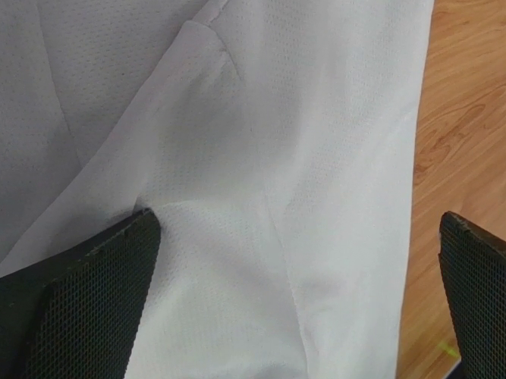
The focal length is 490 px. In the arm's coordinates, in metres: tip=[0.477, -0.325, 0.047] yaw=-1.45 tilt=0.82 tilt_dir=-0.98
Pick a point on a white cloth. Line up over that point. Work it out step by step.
White cloth: at (9, 124)
Going straight down, the gripper lands at: (248, 185)
Gap right in the image ≈ -0.062 m
Gap up in the image ≈ 0.041 m
Image right, in the arm's axes = (cos(yaw), sin(yaw)) = (cos(-1.45), sin(-1.45)) = (0.121, -0.993)
Image up, in the arm's axes = (-sin(yaw), cos(yaw)) = (0.993, 0.121)
Move = gap right * image right + gap up * image up = -0.062 * (0.121, -0.993) + 0.041 * (0.993, 0.121) = (0.033, 0.067) m
New position = tip + move = (0.477, -0.325) + (0.033, 0.067) = (0.510, -0.258) m
Distance to move = sqrt(0.033^2 + 0.067^2) = 0.075 m
Lined up to begin with (within 0.02 m)? 0.075 >= 0.02, so no
